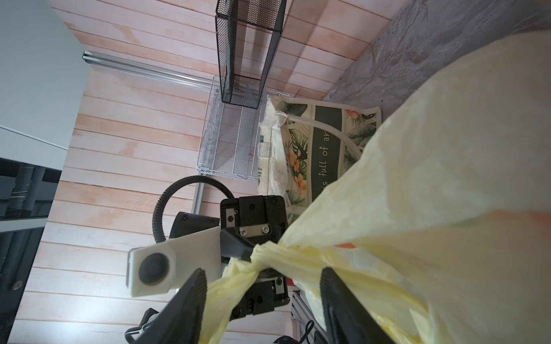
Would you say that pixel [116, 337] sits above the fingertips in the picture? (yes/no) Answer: No.
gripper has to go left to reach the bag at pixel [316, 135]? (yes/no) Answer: No.
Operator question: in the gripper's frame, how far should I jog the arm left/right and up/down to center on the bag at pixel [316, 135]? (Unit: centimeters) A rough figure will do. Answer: Right: 13 centimeters and down: 4 centimeters.
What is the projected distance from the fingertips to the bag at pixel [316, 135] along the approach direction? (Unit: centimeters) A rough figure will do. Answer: Around 35 centimeters.
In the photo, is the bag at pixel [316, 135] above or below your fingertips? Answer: Above.
